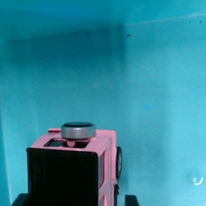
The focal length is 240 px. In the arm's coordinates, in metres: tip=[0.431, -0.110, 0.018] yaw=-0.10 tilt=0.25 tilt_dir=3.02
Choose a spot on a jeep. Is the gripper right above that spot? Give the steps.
Jeep: at (75, 204)
Going straight down, the gripper lands at: (78, 205)
Offset right in the picture ≈ 0.008 m
Offset up in the picture ≈ 0.017 m
Picture right, in the arm's axes = (cos(yaw), sin(yaw)) = (cos(-0.10), sin(-0.10)) = (0.995, -0.100)
Picture up, in the arm's axes = (-sin(yaw), cos(yaw)) = (0.100, 0.995)
Move = offset right × picture right + offset up × picture up = 0.008 × (0.995, -0.100) + 0.017 × (0.100, 0.995) = (0.010, 0.016) m
Target = tip + move = (0.431, -0.110) + (0.010, 0.016) = (0.441, -0.094) m
Distance to move = √(0.010² + 0.016²) = 0.019 m
Lined up (within 0.02 m)? 0.019 < 0.02, so yes
